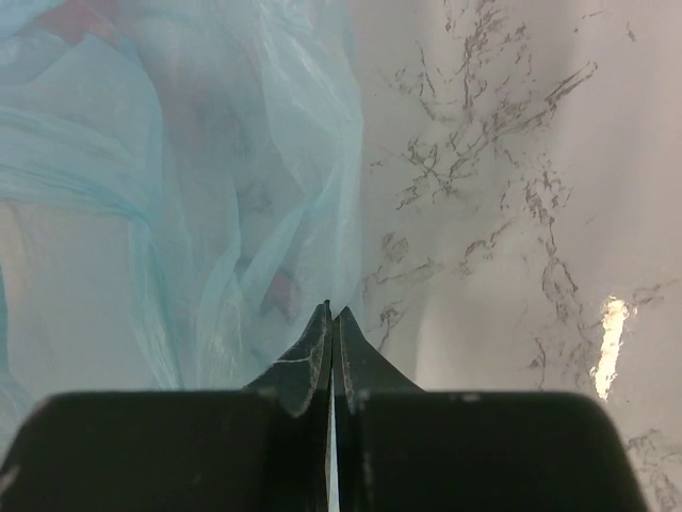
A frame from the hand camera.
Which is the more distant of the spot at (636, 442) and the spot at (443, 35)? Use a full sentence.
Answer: Of the pair the spot at (636, 442) and the spot at (443, 35), the one farther out is the spot at (443, 35).
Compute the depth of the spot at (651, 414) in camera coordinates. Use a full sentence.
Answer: The z-distance from the camera to the spot at (651, 414) is 0.141 m.
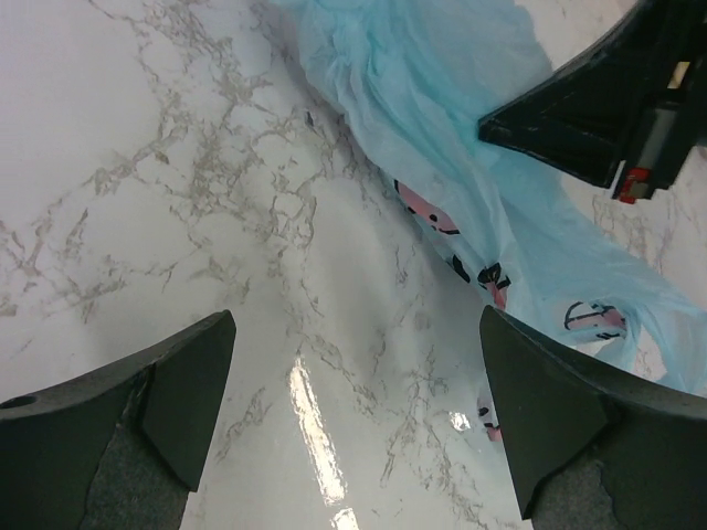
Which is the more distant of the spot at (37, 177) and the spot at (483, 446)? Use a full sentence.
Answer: Of the pair the spot at (37, 177) and the spot at (483, 446), the one farther out is the spot at (483, 446).
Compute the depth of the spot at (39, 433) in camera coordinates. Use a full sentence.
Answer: The z-distance from the camera to the spot at (39, 433) is 0.060 m.
